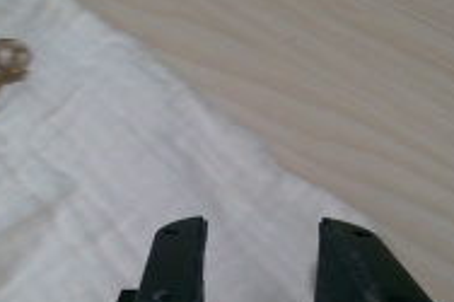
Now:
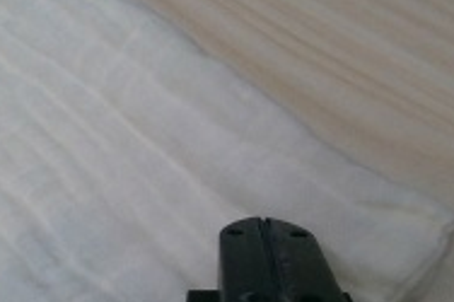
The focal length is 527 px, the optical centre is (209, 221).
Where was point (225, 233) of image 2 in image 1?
on the gripper
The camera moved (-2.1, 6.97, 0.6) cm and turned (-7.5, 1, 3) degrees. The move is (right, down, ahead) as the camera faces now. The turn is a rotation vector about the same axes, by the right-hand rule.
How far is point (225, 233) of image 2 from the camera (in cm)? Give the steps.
In image 1: it moves with the camera, so can't triangulate
Estimated depth ~ 9.4 cm
